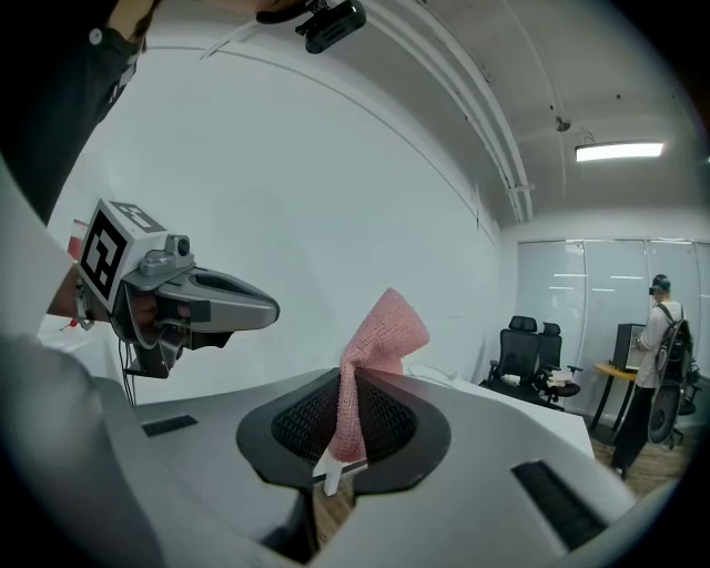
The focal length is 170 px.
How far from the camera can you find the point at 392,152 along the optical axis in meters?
0.825

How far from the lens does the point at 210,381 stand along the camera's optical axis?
1.320 feet

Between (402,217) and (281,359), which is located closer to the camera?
(281,359)

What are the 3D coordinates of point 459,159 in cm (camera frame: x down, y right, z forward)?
(-137.0, 114.8, 140.1)

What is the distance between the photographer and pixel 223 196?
0.429m

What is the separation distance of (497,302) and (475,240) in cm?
143.0

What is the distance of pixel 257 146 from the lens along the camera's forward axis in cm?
46.8

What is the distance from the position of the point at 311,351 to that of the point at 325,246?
402 mm

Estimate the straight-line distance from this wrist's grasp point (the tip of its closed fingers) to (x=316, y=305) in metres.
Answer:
0.531

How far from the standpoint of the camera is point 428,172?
3.350 feet

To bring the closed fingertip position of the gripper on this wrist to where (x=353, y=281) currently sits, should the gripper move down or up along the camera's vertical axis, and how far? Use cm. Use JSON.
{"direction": "up", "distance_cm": 6.7}

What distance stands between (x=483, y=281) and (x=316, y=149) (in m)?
2.068

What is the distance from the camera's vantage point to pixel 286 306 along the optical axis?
0.556 metres

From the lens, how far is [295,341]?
22.27 inches

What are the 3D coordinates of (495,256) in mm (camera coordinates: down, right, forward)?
(-410, 2071, 2032)

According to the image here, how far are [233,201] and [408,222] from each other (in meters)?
0.845

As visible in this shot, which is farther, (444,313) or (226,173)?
(444,313)

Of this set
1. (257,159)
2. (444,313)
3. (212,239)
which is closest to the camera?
(212,239)

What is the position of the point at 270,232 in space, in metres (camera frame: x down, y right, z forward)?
(-0.178, -0.287, 0.524)

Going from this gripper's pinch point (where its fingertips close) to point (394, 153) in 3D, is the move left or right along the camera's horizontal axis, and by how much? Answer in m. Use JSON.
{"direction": "right", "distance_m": 0.243}

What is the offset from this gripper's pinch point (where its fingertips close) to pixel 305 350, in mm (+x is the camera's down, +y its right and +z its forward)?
(189, -174, 478)

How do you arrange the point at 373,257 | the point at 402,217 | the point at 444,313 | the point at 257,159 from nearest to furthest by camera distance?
the point at 257,159 < the point at 373,257 < the point at 402,217 < the point at 444,313

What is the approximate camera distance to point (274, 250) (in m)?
0.534

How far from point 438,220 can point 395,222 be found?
1.568 ft

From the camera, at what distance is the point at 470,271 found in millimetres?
1453

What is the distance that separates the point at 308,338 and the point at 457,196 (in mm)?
1643

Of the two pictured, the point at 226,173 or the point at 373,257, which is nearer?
the point at 226,173
